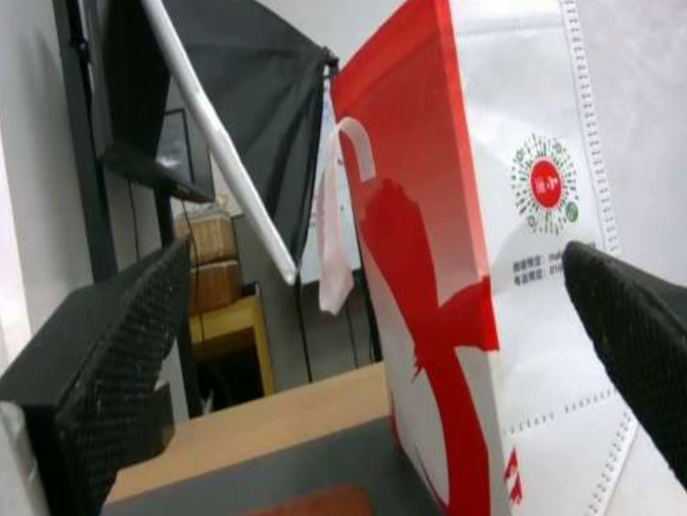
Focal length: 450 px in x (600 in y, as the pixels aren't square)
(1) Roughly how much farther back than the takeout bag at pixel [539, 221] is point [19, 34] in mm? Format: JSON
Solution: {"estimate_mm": 677}
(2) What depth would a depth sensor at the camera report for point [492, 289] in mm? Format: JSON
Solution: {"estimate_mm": 288}
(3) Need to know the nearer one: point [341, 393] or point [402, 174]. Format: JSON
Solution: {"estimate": "point [402, 174]"}
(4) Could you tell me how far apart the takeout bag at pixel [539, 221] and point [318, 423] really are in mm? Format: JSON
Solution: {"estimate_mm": 558}
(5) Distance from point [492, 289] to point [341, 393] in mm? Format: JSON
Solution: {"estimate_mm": 631}
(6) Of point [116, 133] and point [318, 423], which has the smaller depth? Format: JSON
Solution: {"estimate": "point [318, 423]"}
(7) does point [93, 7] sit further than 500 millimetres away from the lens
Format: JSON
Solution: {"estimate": true}
